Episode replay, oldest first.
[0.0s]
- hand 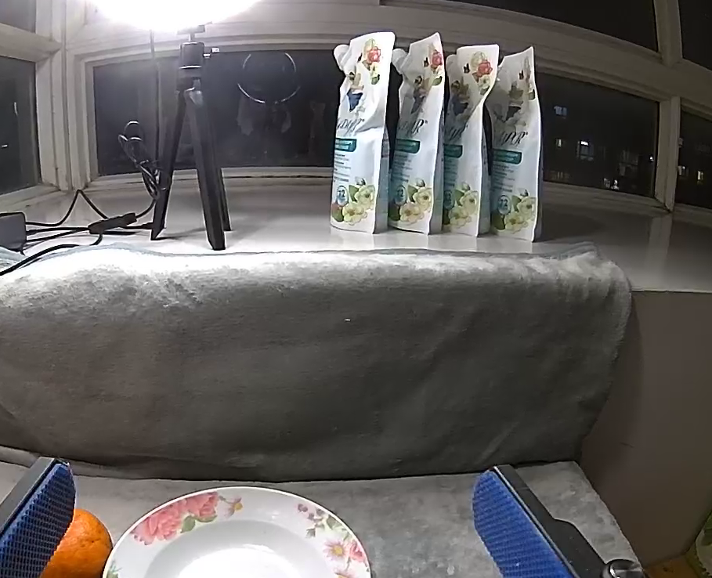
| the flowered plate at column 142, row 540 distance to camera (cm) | 28.9 |
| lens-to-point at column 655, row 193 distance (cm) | 121.2 |
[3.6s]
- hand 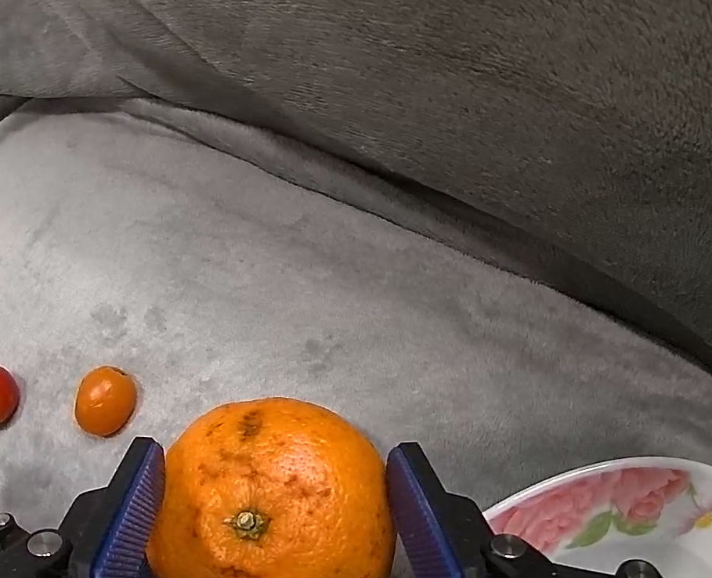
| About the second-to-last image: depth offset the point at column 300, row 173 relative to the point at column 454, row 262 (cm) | 71.4 |
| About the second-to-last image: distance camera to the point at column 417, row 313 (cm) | 37.7 |
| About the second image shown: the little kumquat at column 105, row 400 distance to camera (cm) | 16.1 |
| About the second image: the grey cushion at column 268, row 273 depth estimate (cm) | 19.4 |
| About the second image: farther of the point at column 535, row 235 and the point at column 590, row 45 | point at column 535, row 235 |
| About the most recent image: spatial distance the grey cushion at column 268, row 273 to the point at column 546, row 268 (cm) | 11.0 |
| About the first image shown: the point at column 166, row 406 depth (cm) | 36.0 |
